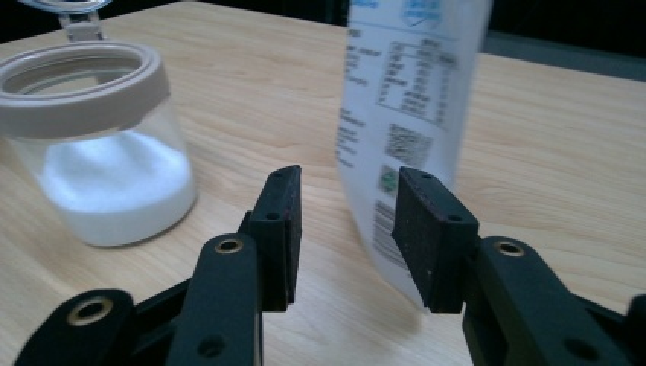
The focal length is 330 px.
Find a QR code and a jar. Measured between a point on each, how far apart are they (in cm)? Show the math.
QR code: pixel (409, 145), depth ≈ 14.2 cm
Jar: pixel (90, 128), depth ≈ 14.4 cm
Gap across the image ≈ 13.8 cm
Depth gap = 14.4 - 14.2 = 0.2 cm
Distance = sqrt(gap across the image^2 + depth gap^2) = sqrt(13.8^2 + 0.2^2) = 13.8 cm
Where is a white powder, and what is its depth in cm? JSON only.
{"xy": [118, 185], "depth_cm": 16.8}
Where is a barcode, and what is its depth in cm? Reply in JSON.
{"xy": [384, 244], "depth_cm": 16.8}
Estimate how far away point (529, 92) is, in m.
0.368
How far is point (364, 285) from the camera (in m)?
0.176
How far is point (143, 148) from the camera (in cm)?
16.9
